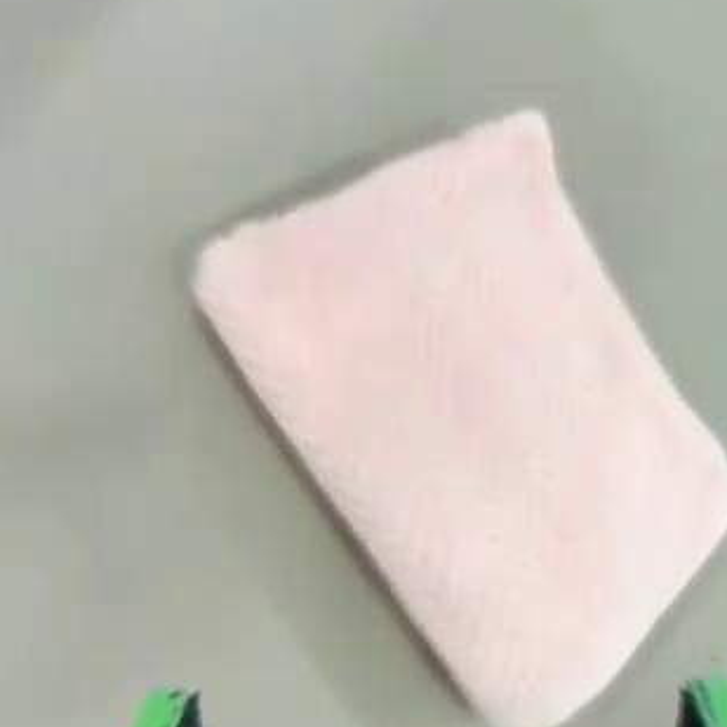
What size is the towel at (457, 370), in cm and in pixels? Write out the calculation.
Physical size: about 25.4 cm
Opposite edges: (354, 181), (619, 669)
Size in the image = sqrt((619 - 354)^2 + (669 - 181)^2) = 555 px
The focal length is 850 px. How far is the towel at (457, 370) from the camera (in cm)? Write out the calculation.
Depth = focal length * physical size / size in the image = 850 * 25.4 / 555 = 38.9 cm
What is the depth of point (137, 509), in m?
0.347
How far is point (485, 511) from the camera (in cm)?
37.8
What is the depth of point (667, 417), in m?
0.429
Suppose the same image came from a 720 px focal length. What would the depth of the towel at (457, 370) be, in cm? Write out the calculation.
Depth = focal length * physical size / size in the image = 720 * 25.4 / 555 = 33.0 cm
